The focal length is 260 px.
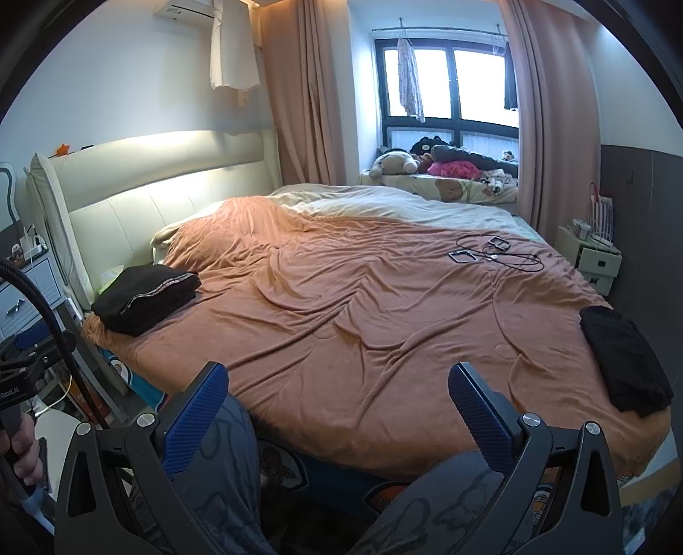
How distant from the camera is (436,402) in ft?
1.204

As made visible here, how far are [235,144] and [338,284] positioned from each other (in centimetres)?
133.6

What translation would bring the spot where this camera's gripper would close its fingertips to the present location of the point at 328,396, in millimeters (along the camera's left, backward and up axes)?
(15, -271, -129)

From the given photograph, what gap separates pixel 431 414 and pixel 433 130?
2.583m

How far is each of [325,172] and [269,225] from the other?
852mm

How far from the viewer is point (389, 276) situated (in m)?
0.757

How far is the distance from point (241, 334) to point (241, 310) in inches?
4.37

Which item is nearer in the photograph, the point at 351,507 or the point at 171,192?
the point at 351,507

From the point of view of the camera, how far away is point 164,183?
3.410 ft

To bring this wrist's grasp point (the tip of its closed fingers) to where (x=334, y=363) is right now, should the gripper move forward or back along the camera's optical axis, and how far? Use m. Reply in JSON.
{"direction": "forward", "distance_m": 0.338}

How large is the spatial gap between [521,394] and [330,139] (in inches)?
72.19

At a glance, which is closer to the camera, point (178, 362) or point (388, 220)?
point (178, 362)

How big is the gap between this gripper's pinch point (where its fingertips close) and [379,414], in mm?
279

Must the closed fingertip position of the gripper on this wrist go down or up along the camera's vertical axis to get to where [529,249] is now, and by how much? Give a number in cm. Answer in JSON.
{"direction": "up", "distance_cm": 19.1}

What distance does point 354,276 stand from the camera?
0.770m

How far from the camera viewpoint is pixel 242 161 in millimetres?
1559

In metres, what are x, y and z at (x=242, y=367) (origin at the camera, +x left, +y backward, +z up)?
(0.175, -0.462, -0.141)

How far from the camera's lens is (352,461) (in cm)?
32.9

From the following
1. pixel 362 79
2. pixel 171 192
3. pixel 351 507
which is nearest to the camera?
pixel 351 507

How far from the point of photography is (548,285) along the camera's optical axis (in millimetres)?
580

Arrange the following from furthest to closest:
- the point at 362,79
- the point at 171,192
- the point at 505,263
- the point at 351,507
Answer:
the point at 362,79 > the point at 171,192 > the point at 505,263 > the point at 351,507

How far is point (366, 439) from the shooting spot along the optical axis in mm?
328

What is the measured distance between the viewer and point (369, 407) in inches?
14.75

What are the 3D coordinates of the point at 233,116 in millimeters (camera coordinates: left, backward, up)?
(698, -1426, 1167)

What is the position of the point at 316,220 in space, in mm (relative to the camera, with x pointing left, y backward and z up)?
(103, -1255, 338)

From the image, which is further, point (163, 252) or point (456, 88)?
point (456, 88)

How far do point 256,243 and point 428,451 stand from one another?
938 millimetres
